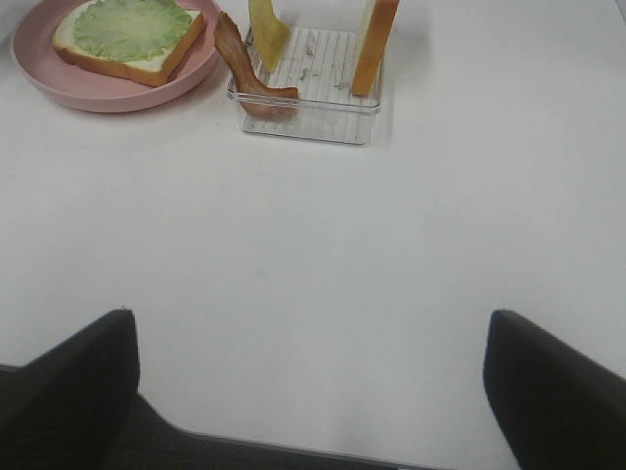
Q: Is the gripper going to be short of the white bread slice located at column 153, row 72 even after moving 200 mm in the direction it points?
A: yes
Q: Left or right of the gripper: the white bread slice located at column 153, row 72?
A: left
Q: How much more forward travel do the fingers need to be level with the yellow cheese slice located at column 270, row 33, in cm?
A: 43 cm
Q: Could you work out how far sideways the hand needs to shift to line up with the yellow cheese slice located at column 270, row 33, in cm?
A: 3 cm left
